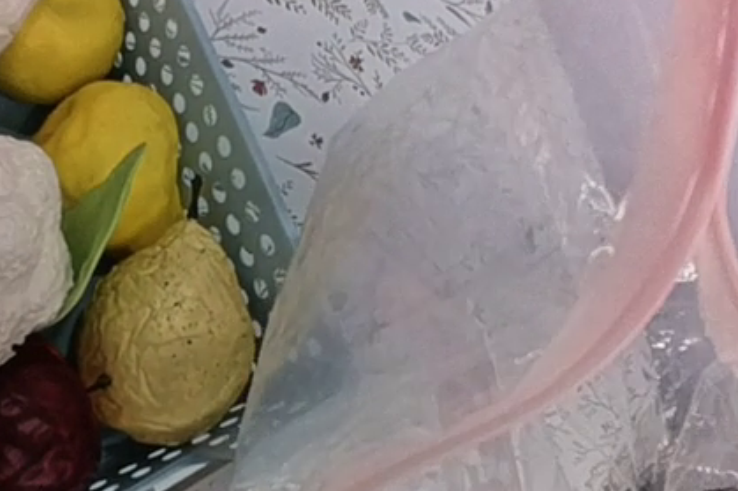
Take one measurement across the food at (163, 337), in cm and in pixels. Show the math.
True size: about 7.0 cm
Endpoints: (114, 267), (219, 417)
Apparent size = sqrt((219 - 114)^2 + (417 - 267)^2) = 183 px
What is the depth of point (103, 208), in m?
0.199
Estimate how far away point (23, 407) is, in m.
0.172
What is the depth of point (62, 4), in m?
0.229
